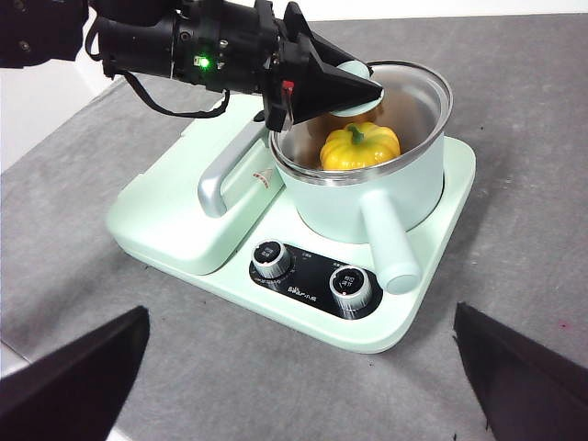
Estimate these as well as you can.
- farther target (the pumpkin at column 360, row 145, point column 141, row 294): point column 141, row 294
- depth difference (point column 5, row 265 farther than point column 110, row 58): 31.5 centimeters
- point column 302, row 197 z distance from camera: 37.0 centimeters
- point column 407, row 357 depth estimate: 36.0 centimeters
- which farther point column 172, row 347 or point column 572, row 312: point column 172, row 347
